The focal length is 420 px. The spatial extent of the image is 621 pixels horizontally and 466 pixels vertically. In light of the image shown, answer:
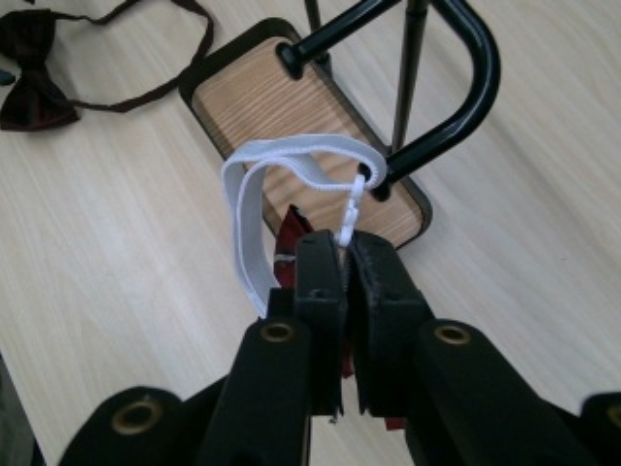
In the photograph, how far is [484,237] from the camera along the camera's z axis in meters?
0.305

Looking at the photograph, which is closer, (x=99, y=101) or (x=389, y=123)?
(x=389, y=123)

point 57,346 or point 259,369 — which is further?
point 57,346

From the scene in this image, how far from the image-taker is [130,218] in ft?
1.077

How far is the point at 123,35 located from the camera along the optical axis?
0.360 meters

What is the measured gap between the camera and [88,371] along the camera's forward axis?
1.010 ft

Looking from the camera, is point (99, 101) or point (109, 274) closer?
point (109, 274)

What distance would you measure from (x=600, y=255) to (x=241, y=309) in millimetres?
255

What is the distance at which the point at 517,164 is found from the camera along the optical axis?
313mm

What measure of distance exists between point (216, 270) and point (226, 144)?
3.82 inches

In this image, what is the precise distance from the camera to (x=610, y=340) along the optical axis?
0.286 metres

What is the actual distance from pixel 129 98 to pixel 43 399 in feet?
0.804

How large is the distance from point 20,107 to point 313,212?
0.255 meters

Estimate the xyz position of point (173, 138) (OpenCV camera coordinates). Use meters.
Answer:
(-0.111, -0.076, 0.337)

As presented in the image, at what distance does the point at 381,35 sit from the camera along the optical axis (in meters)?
0.339

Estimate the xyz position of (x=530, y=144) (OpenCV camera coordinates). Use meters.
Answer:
(0.162, -0.065, 0.315)

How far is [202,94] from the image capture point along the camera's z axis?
1.089 ft
